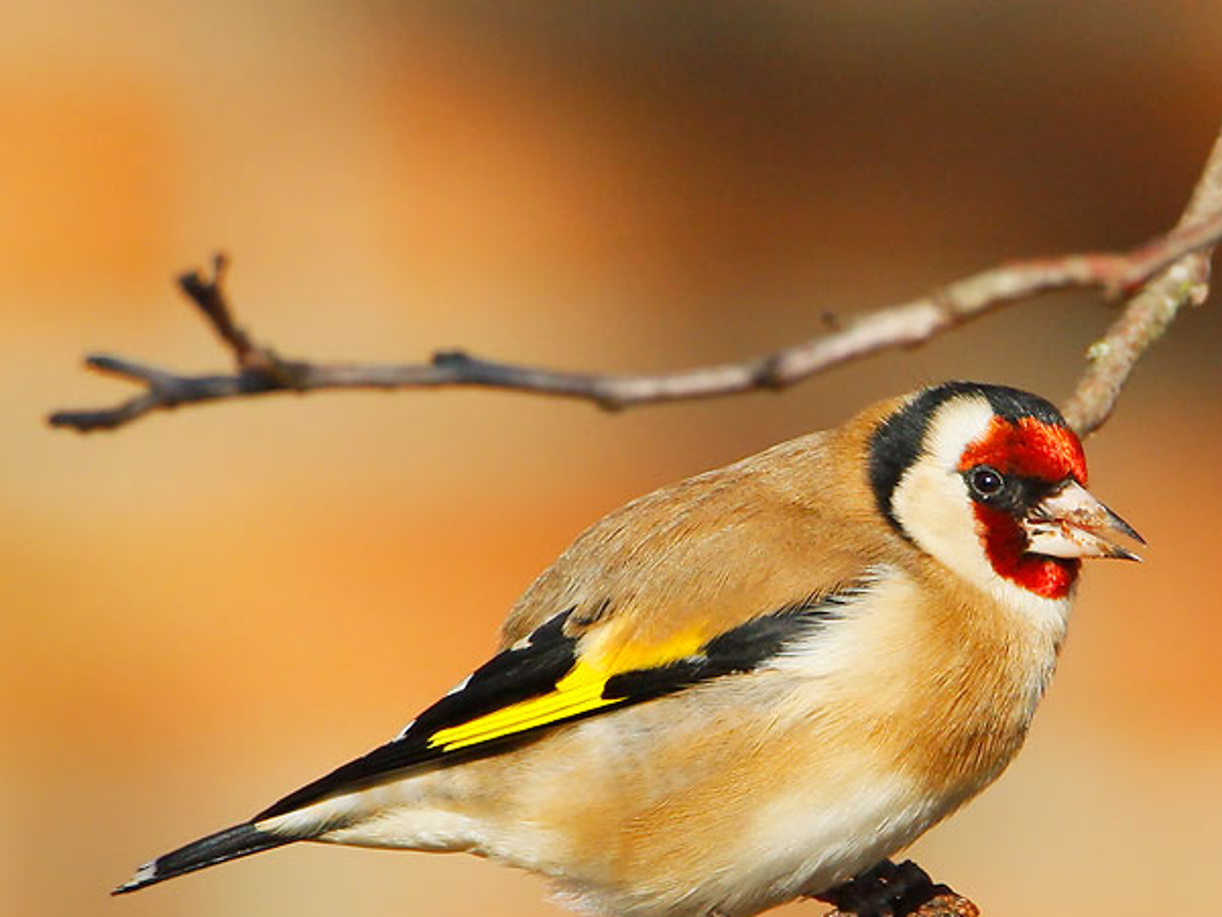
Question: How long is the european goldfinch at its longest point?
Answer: 14 centimeters.

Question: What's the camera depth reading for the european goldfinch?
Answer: 51 centimeters.

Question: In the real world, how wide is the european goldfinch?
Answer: 6 centimeters.

